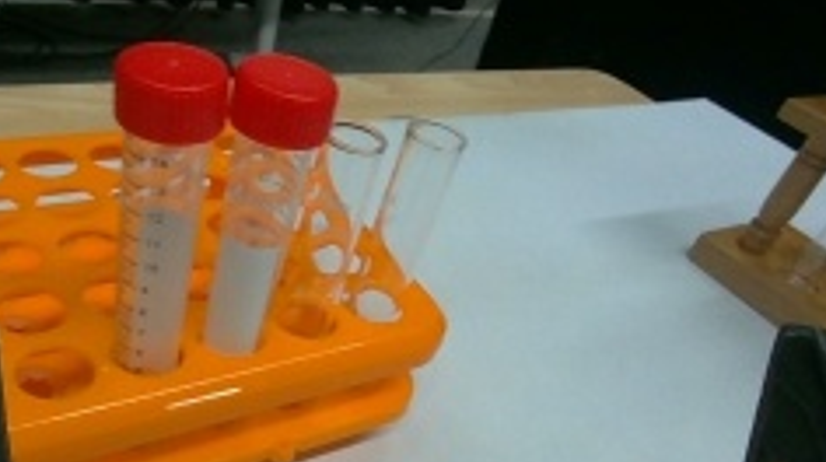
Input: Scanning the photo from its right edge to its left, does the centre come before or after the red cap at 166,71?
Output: Before
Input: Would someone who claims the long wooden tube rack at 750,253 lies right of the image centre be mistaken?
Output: No
